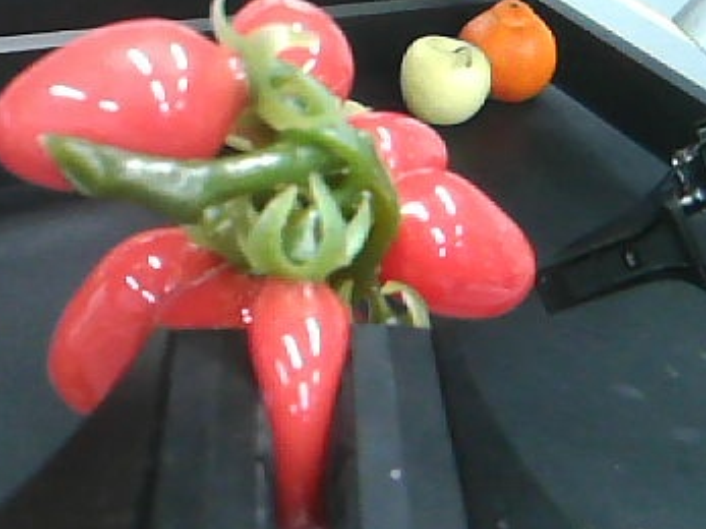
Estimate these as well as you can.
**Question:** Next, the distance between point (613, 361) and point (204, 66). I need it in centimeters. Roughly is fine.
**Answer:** 62 centimeters

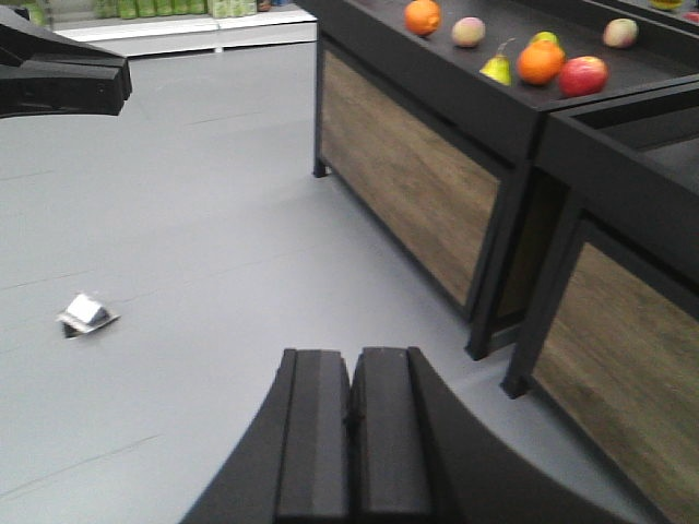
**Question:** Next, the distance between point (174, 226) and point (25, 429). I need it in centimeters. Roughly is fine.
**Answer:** 79 centimeters

